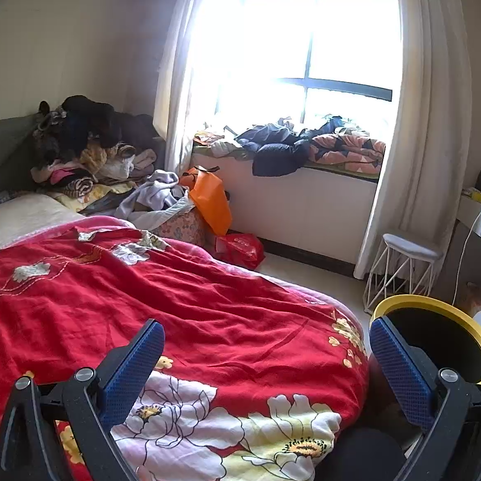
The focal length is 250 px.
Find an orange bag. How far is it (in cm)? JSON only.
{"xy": [207, 193], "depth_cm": 153.6}
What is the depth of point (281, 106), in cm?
210.7
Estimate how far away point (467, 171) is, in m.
1.065
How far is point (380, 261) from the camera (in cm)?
123.8
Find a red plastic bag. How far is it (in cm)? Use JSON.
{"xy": [237, 249], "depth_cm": 159.4}
